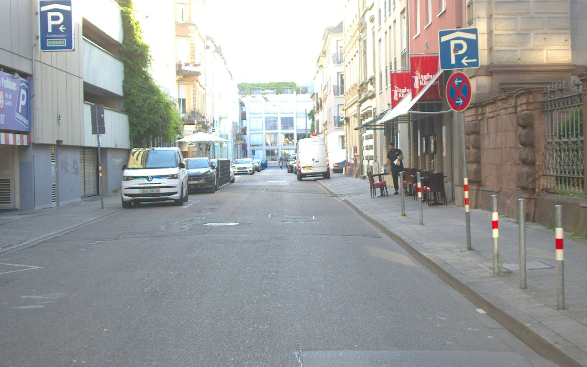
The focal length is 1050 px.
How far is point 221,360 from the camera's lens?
787 cm

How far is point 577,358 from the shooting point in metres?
7.53

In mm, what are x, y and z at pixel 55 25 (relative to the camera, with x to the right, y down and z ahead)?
(-6959, -4507, 30896)

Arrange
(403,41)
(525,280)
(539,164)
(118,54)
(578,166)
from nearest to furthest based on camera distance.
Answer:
(525,280) → (578,166) → (539,164) → (403,41) → (118,54)

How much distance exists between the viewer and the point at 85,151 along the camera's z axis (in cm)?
3712

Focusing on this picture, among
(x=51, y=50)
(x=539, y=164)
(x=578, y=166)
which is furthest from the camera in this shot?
(x=51, y=50)

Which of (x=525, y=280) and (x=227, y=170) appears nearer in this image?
(x=525, y=280)

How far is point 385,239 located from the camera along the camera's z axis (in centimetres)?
1865

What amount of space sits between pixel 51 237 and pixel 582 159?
10260 mm

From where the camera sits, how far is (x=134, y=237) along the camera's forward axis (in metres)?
19.8

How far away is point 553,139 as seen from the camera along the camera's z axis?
1899 centimetres

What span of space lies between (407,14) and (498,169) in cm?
1720

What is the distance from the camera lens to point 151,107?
161 ft

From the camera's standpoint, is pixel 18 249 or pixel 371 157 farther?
pixel 371 157

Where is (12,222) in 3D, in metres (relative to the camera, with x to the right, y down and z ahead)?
(-6.37, 0.97, 23.97)

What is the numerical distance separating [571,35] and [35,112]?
15081mm

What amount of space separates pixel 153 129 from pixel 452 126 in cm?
2250

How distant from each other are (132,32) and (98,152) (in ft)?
28.4

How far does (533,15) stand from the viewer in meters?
24.1

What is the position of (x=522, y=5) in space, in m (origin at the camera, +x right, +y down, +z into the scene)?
(5.31, -3.97, 24.06)

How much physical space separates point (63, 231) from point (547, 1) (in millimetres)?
12046

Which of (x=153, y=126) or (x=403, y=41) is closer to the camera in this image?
(x=403, y=41)

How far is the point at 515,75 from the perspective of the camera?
949 inches
